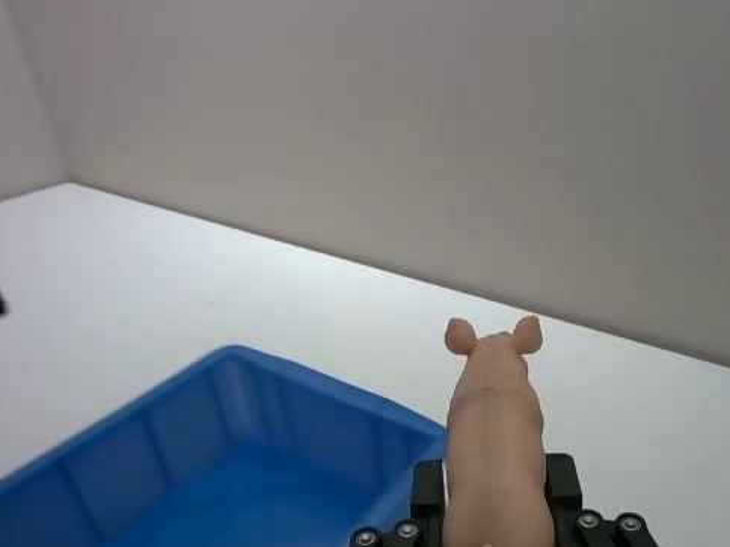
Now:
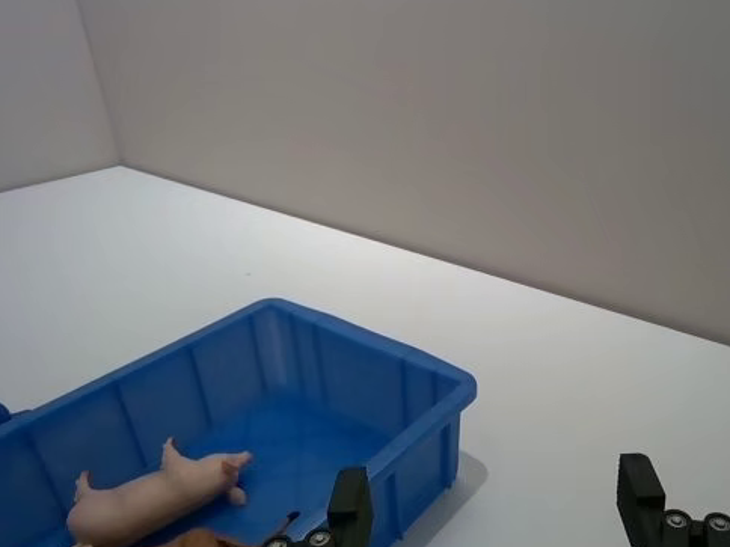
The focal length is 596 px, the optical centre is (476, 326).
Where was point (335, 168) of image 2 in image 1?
[297, 185]
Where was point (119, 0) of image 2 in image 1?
[55, 10]
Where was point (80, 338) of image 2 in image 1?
[29, 388]
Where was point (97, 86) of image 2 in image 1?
[38, 101]
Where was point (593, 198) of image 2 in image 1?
[567, 214]
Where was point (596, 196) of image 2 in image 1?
[570, 213]
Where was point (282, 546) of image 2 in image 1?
on the gripper
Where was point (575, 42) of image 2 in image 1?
[542, 55]
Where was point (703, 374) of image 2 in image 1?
[688, 397]
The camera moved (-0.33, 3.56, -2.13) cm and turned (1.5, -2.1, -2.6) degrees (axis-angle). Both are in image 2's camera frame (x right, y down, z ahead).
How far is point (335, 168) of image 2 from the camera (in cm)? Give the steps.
In image 1: (297, 185)
Lens distortion: small
Without the rotation = (297, 185) rotated by (-1.5, 2.1, 2.6) degrees = (328, 195)
Disparity in y = 195 - 168 = 27 px
Pixels from centre = 195 - 326 = -131 px
Depth = (focal length * move down - pixels from centre * move ahead) / disparity = (596 * 3.56 - (-131) * (-2.13)) / 27 = (2121.76 - 279.03) / 27 = 1842.73 / 27 = 68.2 cm
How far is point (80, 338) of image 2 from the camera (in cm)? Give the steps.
In image 1: (29, 388)
Lens distortion: small
Without the rotation = (29, 388) rotated by (-1.5, 2.1, 2.6) degrees = (59, 383)
Disparity in y = 383 - 338 = 45 px
Pixels from centre = 383 - 326 = 57 px
Depth = (focal length * move down - pixels from centre * move ahead) / disparity = (596 * 3.56 - 57 * (-2.13)) / 45 = (2121.76 - (-121.41)) / 45 = 2243.17 / 45 = 49.8 cm
